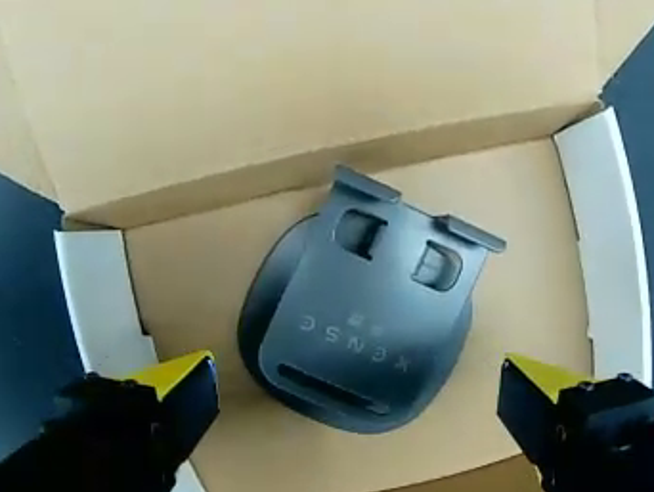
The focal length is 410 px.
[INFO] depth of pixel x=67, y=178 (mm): 110
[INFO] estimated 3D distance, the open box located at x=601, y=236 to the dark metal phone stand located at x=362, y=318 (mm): 90
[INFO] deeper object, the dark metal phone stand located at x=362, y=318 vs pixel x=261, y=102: dark metal phone stand located at x=362, y=318
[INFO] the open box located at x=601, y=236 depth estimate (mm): 120
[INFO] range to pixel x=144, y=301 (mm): 153
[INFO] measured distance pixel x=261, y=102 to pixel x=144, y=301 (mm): 99
